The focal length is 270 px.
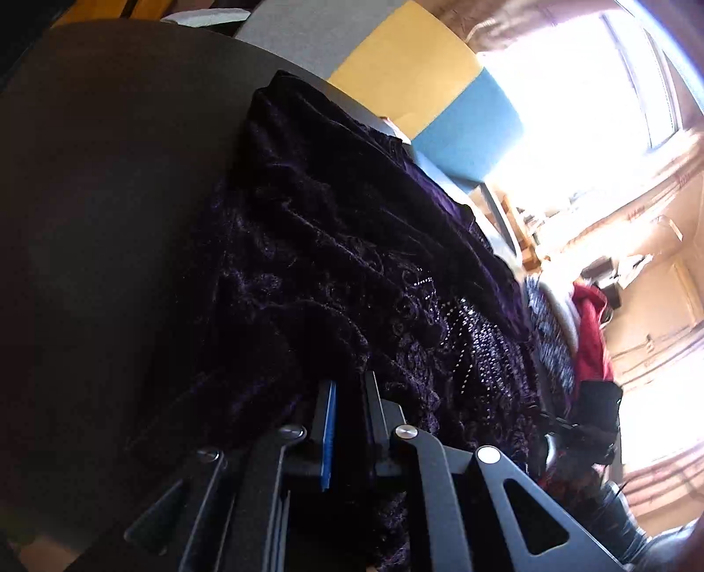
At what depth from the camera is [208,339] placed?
0.336 feet

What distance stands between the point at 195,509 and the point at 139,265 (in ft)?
0.337

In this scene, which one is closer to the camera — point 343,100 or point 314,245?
point 314,245

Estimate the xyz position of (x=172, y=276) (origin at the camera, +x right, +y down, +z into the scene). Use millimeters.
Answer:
(-81, -12, 105)

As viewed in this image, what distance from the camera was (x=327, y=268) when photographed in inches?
5.62

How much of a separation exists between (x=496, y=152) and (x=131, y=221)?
44.85 inches

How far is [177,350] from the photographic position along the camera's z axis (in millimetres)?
94

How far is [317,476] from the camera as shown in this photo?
0.060 m

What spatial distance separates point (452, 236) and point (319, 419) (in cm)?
18.9

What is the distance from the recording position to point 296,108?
178 millimetres

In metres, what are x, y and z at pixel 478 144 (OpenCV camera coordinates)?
(0.489, -0.602, 0.816)

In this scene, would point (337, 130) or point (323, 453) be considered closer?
point (323, 453)

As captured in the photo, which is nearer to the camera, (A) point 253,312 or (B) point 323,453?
(B) point 323,453

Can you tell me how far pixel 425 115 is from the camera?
0.746m

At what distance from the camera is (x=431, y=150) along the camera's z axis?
2.839 feet

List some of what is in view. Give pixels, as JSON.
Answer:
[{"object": "red cloth", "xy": [592, 326]}]

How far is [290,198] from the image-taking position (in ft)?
0.496

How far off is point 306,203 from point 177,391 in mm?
127
